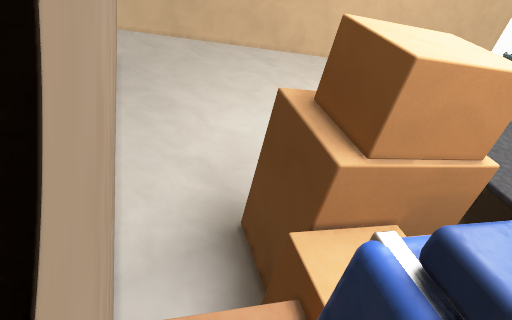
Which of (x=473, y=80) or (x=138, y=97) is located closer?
(x=473, y=80)

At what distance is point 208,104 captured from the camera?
12.881ft

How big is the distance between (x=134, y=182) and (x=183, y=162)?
468 mm

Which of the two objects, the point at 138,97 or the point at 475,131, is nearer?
the point at 475,131

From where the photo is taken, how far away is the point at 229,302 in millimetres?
1985

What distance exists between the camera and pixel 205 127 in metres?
3.502

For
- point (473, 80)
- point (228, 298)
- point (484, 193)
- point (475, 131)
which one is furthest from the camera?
point (484, 193)

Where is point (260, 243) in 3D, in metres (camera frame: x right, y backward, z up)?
(0.027, -2.158, -0.507)

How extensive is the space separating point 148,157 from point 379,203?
1.932 metres

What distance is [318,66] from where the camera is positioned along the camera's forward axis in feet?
19.732

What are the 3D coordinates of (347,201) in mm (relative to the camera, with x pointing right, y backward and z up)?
(401, -1558, -182)

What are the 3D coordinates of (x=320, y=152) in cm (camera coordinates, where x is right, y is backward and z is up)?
(27.8, -153.6, 3.2)

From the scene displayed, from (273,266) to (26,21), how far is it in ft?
5.780

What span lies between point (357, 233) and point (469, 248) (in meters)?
1.287

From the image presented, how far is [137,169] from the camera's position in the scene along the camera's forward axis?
274.6 cm

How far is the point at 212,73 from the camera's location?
4.692m

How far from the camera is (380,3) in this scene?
6.269m

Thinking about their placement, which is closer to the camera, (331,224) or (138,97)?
(331,224)

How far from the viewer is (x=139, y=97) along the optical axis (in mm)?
3700

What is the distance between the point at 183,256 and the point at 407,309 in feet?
6.304

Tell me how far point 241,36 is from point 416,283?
19.360 ft

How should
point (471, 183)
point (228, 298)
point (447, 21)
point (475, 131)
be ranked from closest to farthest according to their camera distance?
1. point (475, 131)
2. point (471, 183)
3. point (228, 298)
4. point (447, 21)

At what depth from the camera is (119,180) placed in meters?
2.598
